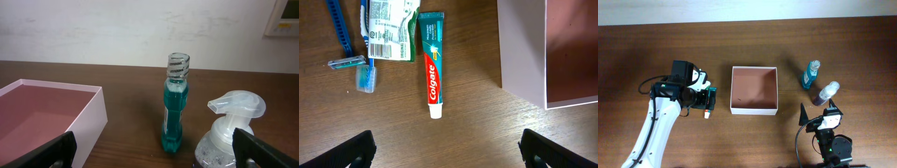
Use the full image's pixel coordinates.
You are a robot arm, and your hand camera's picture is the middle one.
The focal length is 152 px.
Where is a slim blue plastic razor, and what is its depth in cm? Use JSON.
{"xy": [340, 34], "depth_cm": 19.0}
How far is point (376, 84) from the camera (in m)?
0.216
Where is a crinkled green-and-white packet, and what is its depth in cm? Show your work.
Position in the image: (390, 30)
Endpoints: (368, 28), (414, 30)
Size in the image = sqrt((414 - 368)**2 + (30 - 28)**2) = 46 px
Real size ~ 5.3 cm
Depth = focal length * real size / size in the image = 152 * 5.3 / 46 = 17.5 cm
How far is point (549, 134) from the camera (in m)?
0.270
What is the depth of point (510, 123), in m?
0.255
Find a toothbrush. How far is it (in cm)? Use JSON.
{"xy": [365, 76], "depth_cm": 19.4}
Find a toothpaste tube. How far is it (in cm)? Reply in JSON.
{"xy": [432, 65], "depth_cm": 20.2}
